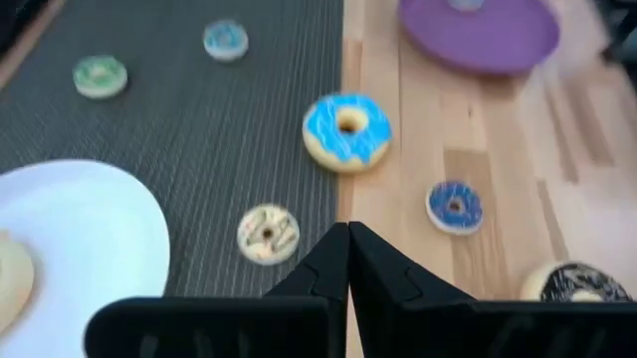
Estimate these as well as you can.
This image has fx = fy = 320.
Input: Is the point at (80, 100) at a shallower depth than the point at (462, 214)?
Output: no
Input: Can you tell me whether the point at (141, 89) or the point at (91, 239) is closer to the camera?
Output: the point at (91, 239)
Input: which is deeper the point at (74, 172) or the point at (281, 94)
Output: the point at (281, 94)
